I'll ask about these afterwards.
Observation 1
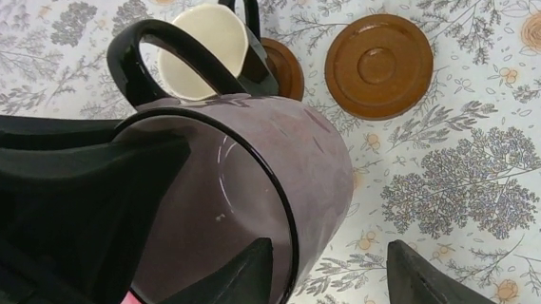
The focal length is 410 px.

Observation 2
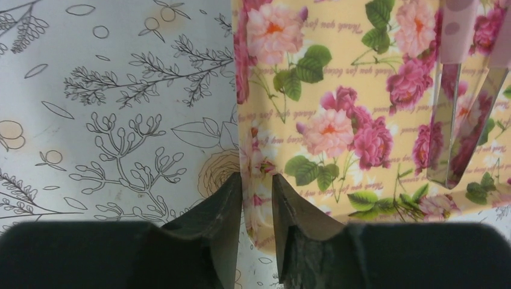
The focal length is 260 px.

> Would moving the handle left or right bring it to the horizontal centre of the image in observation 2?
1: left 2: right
1
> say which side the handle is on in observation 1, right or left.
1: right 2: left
2
